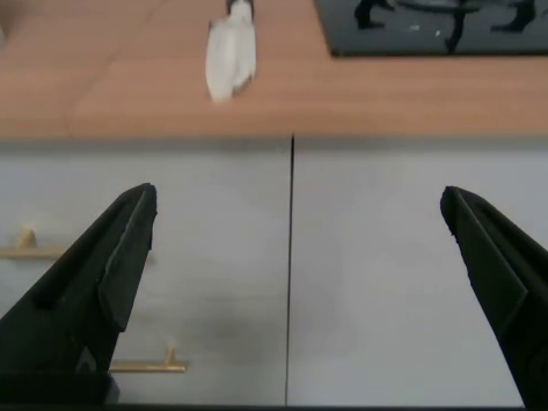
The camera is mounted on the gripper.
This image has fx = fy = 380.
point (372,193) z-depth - 34.9 cm
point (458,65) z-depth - 28.8 cm
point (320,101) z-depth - 26.6 cm
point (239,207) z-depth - 35.5 cm
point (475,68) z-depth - 28.6 cm
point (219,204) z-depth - 35.1 cm
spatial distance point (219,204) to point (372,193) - 14.1 cm
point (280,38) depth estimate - 31.9 cm
